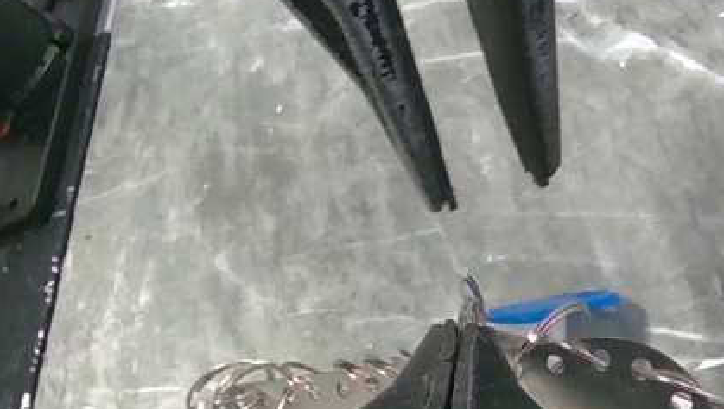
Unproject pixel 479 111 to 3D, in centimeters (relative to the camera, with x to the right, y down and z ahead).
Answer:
(4.2, -3.3, 26.3)

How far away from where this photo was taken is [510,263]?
227 millimetres

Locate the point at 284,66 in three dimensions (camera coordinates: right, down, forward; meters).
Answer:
(-0.032, -0.059, 0.339)

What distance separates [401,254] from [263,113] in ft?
0.360

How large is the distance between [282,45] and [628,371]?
0.812 ft

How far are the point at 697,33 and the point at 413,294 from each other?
0.123 metres

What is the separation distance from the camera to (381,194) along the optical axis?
271 millimetres

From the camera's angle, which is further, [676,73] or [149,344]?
[149,344]

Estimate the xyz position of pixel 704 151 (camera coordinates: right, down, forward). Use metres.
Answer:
(0.100, -0.016, 0.207)

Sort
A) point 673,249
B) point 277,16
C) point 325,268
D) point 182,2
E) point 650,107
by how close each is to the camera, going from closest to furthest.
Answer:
point 673,249 → point 650,107 → point 325,268 → point 277,16 → point 182,2

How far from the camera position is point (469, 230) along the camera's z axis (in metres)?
0.242

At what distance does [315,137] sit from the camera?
1.003 ft

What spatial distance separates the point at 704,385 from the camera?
177 millimetres

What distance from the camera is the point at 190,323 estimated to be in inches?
11.58

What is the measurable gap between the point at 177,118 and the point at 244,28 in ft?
0.171

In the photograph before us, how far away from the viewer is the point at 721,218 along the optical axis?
7.67 inches

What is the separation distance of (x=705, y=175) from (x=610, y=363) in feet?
0.296

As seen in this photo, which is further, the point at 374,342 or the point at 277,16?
the point at 277,16

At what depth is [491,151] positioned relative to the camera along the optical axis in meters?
0.252

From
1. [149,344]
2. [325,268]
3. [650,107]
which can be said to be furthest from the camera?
[149,344]

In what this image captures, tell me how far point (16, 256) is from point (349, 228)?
18.9cm

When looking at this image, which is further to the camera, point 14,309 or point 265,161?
point 14,309

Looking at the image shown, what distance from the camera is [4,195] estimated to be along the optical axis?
39.4 centimetres
